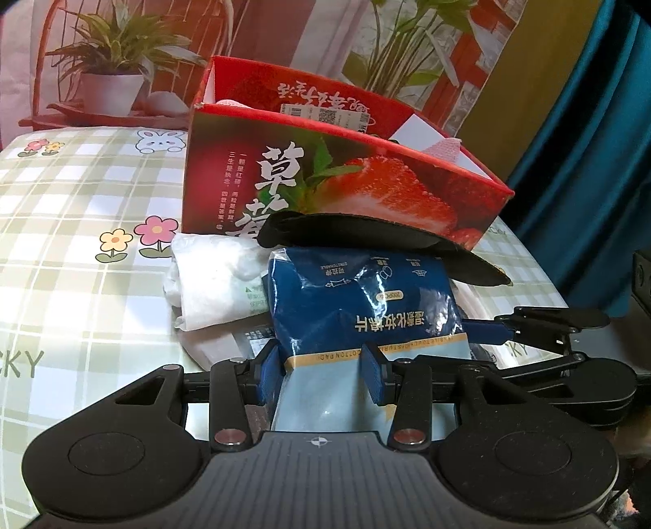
Compare the depth of pixel (148, 340) and pixel (460, 272); which is closer to the camera? Reply in plain English. pixel (148, 340)
Which has the larger depth value, pixel (553, 122) or pixel (136, 110)? Reply in plain English. Pixel (553, 122) is further away.
How far is pixel (424, 76) from where the picture was taken? (in centimetres) Roughly is fine. Reply in plain English. Roughly 48 centimetres from the viewpoint.
does pixel (233, 374) sit further than 22 centimetres away from the lens
(yes/no) No.
What is the true 3D distance from pixel (233, 374) to pixel (233, 281)? (in centimetres) Roughly is fine. Reply in plain English. Looks like 9 centimetres.
In this picture, how far from the camera is pixel (233, 281)? (in centimetres) Roughly is fine. Reply in plain English. It's 17 centimetres away.
